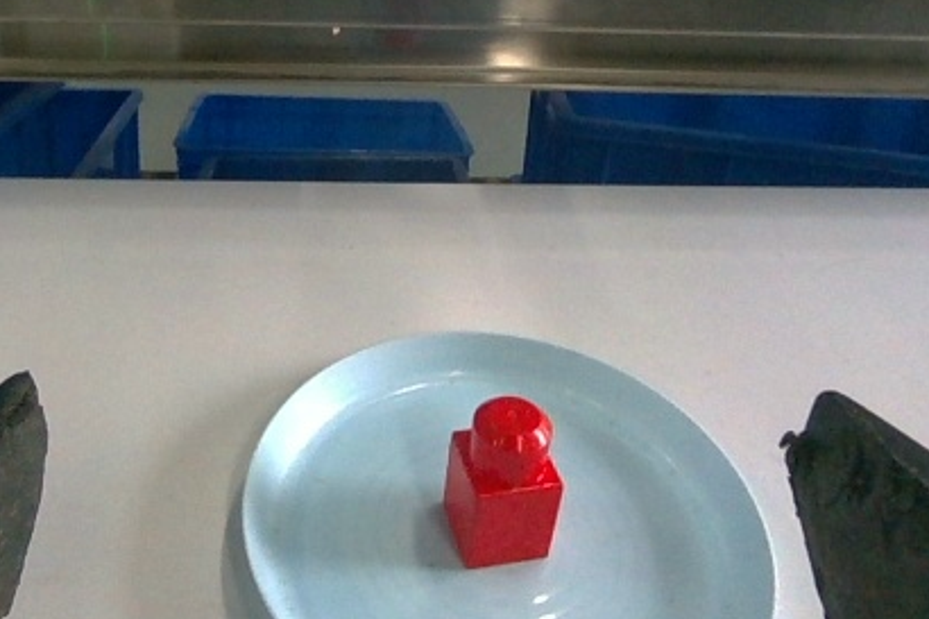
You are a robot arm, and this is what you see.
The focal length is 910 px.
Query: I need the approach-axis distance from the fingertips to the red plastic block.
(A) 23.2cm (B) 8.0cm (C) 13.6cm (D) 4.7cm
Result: C
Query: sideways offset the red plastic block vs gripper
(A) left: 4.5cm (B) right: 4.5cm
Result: B
